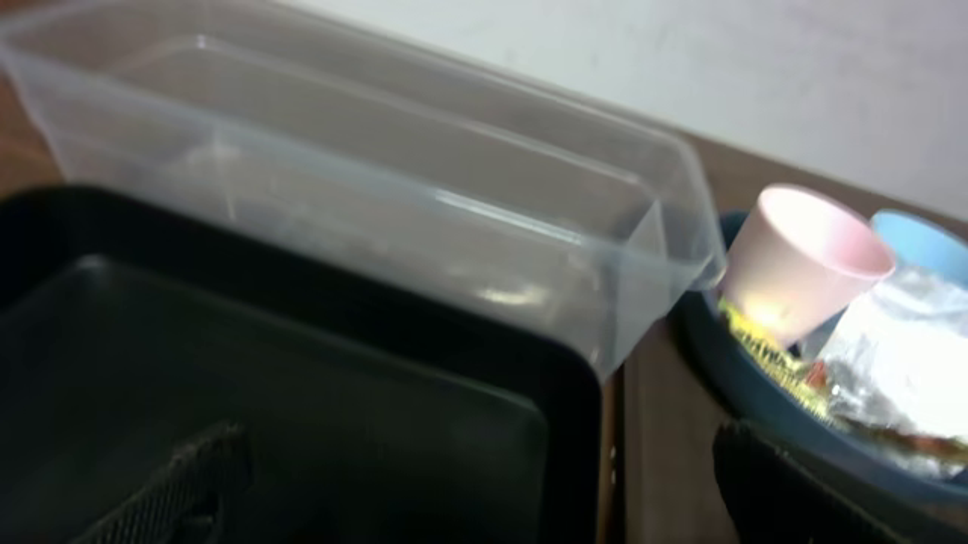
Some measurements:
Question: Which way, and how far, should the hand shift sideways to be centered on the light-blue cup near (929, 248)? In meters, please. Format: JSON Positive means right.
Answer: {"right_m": 0.271}

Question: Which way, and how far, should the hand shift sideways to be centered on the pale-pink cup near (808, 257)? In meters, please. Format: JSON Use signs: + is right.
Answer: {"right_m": 0.159}

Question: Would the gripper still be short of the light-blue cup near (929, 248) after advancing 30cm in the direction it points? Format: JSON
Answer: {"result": false}

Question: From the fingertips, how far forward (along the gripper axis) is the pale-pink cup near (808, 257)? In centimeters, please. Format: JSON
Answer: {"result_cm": 15.0}

